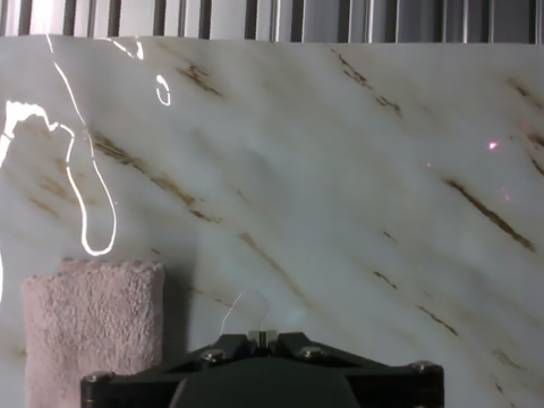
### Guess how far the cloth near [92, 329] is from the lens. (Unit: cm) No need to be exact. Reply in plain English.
From where the picture was taken, the cloth near [92, 329] is about 37 centimetres away.

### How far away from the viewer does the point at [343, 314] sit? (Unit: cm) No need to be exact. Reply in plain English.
The point at [343, 314] is at a depth of 42 centimetres.

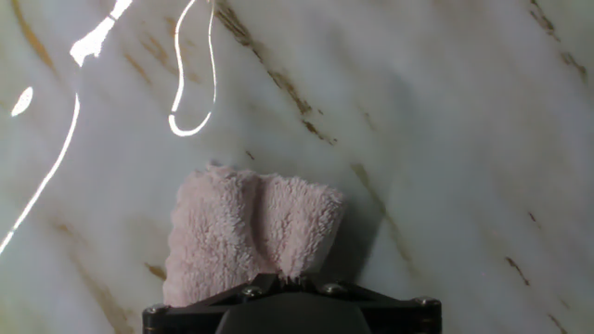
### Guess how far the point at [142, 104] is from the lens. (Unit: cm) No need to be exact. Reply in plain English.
From where the picture was taken, the point at [142, 104] is about 24 centimetres away.

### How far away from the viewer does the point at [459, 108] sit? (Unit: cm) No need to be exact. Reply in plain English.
The point at [459, 108] is at a depth of 25 centimetres.

